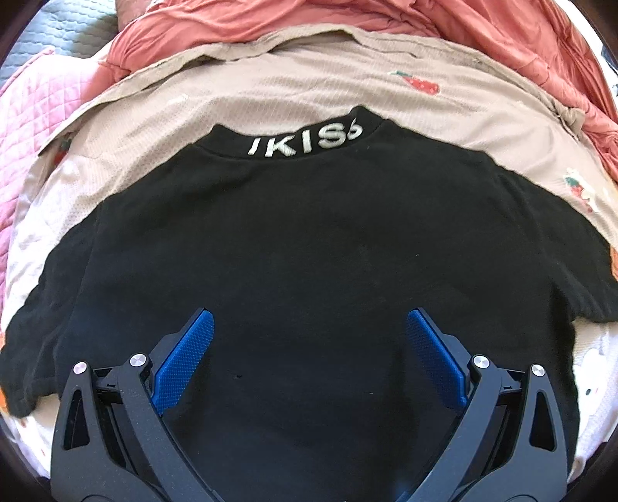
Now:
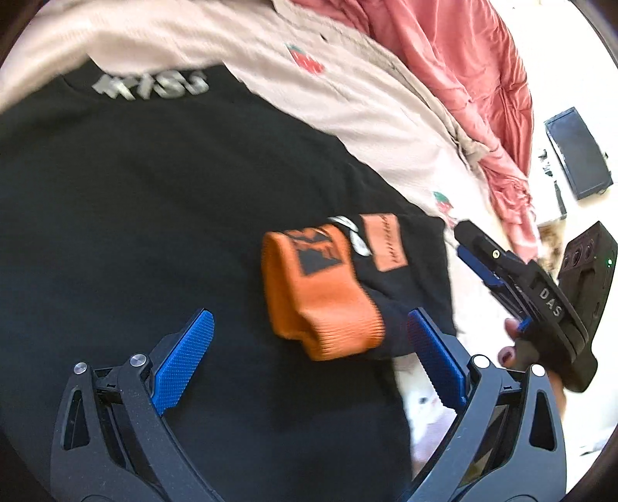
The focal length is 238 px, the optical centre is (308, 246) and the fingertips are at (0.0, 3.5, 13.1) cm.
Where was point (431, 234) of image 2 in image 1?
[580, 224]
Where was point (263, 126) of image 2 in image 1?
[429, 159]
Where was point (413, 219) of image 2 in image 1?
[562, 213]
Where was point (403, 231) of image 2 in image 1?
[558, 227]
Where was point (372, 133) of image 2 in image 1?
[502, 137]
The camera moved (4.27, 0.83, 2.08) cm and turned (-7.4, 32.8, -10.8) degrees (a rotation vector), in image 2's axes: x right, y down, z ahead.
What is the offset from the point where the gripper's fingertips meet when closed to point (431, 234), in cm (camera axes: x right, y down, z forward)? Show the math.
Match in image 1: (580, 224)
Lens distortion: too large to triangulate
Depth by eye ≈ 21.2 cm
Right of the camera ≈ 12.1 cm
Down from the camera ≈ -1.2 cm
Offset = (right, down, depth) - fingertips = (12.1, -1.2, 21.2) - (0.0, 3.5, 13.1) = (12.1, -4.7, 8.1) cm
Between the fingers? no
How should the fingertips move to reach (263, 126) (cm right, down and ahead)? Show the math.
Match in image 1: (429, 159)
Lens distortion: too large to triangulate
Depth by eye ≈ 16.1 cm
Right of the camera ≈ -3.4 cm
Down from the camera ≈ -9.1 cm
Offset = (right, down, depth) - fingertips = (-3.4, -9.1, 16.1) - (0.0, 3.5, 13.1) = (-3.4, -12.6, 3.0) cm
Between the fingers? no
